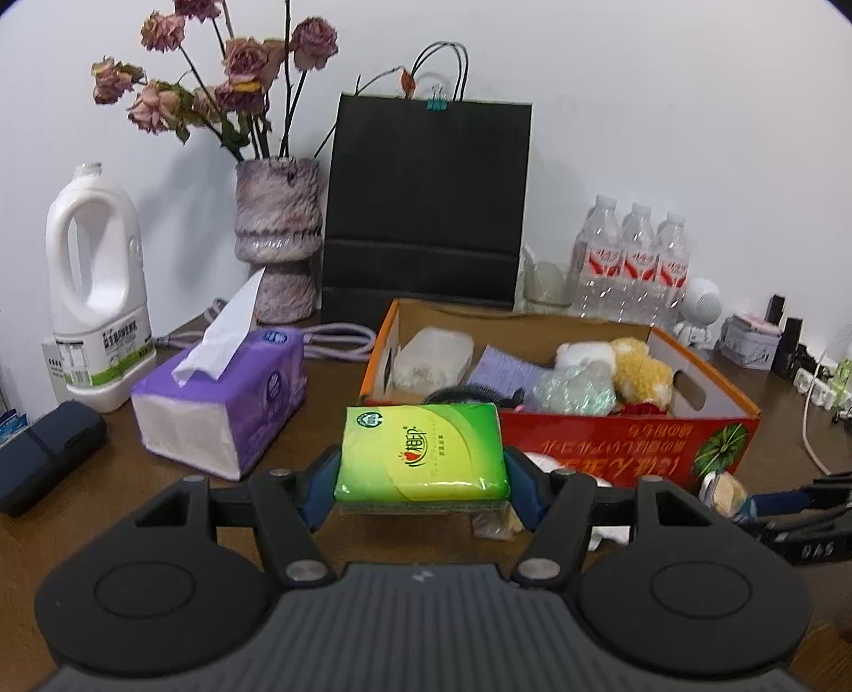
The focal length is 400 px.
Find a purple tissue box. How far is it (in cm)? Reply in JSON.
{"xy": [223, 394], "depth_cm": 23.2}
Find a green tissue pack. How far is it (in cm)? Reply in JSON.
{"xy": [420, 453], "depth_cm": 14.1}
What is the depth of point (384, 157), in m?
0.45
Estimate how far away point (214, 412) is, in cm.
23.0
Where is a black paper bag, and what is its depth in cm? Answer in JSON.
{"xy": [426, 208], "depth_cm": 47.4}
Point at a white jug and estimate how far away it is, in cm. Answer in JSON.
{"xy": [96, 287], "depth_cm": 29.0}
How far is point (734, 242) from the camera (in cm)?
53.5
